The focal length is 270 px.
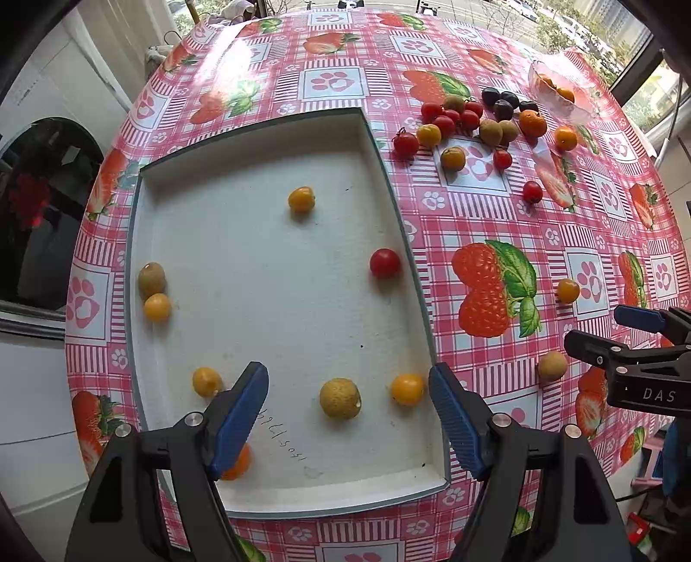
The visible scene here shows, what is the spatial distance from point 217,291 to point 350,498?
0.589 feet

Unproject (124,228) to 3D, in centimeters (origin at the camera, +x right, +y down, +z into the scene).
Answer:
(-22.5, -6.7, 19.2)

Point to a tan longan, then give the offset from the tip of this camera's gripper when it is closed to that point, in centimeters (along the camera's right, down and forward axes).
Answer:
(340, 398), offset (-0.4, 2.7, 2.2)

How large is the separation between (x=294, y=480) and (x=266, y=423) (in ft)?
0.166

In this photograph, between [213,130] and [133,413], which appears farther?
[213,130]

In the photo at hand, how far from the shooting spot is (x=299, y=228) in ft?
0.646

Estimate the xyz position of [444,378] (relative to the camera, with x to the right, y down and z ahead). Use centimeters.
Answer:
(3.8, 3.3, 9.6)

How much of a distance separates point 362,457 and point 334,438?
1.01 inches

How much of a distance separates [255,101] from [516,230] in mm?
304

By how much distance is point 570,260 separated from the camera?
0.199 metres

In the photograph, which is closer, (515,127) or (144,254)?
(144,254)

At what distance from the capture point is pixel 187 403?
171mm

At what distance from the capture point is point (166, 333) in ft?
0.595

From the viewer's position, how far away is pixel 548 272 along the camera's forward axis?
198mm

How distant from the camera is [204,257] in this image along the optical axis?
0.192 metres

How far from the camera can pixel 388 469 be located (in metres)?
0.166

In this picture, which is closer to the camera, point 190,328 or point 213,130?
point 190,328

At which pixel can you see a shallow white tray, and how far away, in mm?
(276, 484), 161 mm

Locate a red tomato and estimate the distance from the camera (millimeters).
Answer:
(384, 263), 177 millimeters

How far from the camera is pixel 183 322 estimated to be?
0.599 feet
